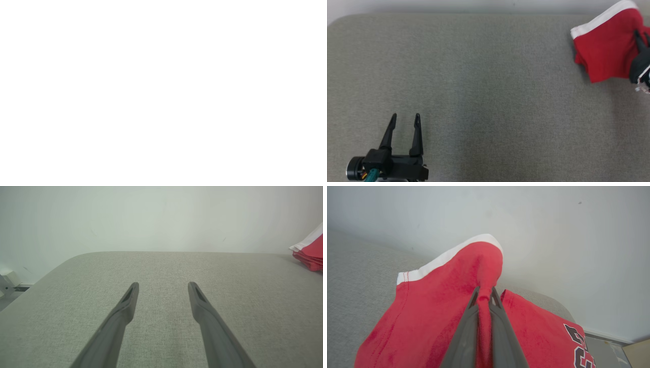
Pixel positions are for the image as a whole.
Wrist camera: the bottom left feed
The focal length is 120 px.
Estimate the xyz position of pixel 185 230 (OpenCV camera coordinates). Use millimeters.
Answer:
(105, -227, 535)

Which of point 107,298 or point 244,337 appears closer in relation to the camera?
point 244,337

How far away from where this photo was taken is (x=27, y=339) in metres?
0.167

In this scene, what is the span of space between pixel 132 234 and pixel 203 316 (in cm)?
54.5

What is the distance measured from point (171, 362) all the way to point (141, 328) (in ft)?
0.196

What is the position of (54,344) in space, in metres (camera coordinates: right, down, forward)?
(-0.149, 0.087, 0.161)

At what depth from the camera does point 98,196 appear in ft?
1.521

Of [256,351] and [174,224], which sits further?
[174,224]

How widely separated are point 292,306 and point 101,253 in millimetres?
508

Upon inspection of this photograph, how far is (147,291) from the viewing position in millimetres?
235

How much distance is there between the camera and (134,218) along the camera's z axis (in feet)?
1.673

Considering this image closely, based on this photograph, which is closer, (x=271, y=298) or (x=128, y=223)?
(x=271, y=298)

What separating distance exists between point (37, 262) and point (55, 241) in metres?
0.192

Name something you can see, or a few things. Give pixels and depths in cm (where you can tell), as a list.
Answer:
- pale wall [161, 216]: 50.5 cm
- garment [311, 254]

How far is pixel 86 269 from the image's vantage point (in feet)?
1.034

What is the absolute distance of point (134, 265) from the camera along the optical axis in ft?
1.050

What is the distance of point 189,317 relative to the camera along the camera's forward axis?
190 mm

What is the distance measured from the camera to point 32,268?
0.647 meters
